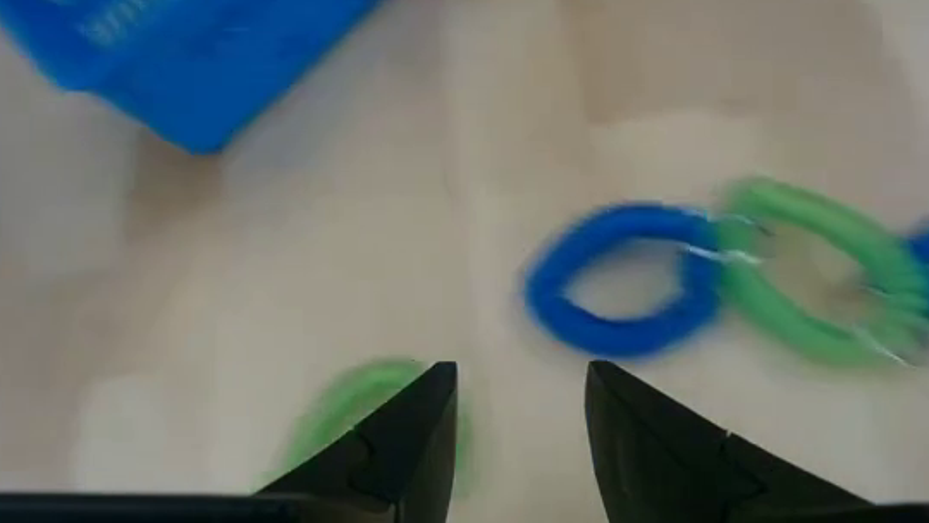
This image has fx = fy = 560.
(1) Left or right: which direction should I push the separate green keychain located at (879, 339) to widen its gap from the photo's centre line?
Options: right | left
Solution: right
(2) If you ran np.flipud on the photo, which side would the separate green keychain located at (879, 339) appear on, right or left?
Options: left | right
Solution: right
